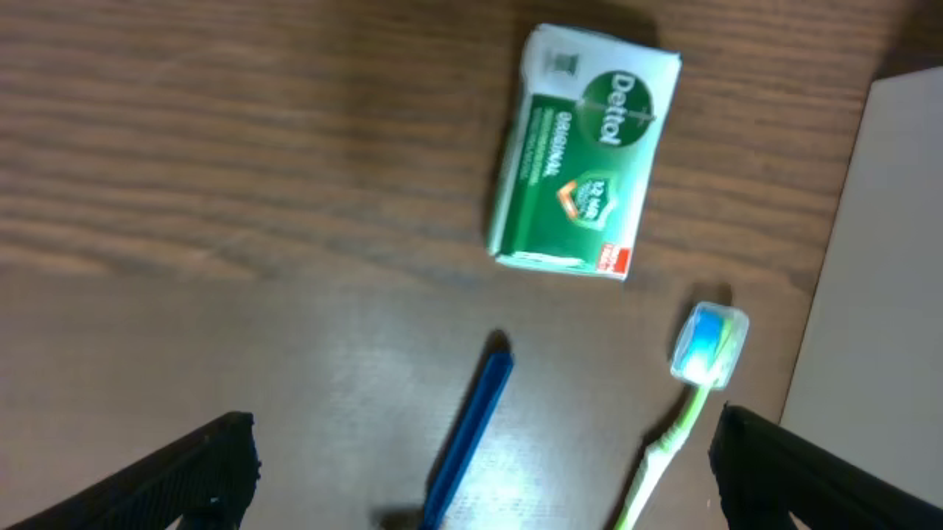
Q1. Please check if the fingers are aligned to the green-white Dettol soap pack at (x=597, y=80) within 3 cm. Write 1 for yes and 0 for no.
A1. 0

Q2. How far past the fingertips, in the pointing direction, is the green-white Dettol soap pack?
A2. Approx. 11.1 cm.

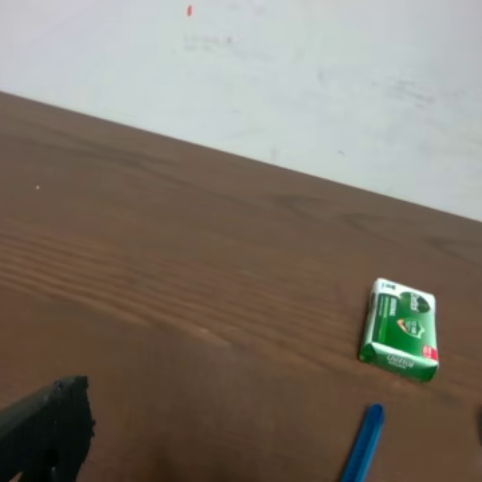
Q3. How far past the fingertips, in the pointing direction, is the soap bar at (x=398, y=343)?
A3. Approx. 19.3 cm.

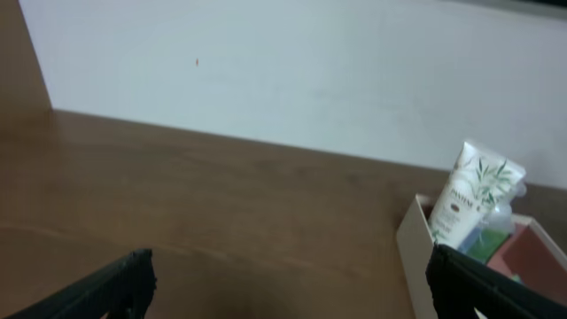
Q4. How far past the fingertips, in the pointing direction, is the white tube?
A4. Approx. 23.6 cm.

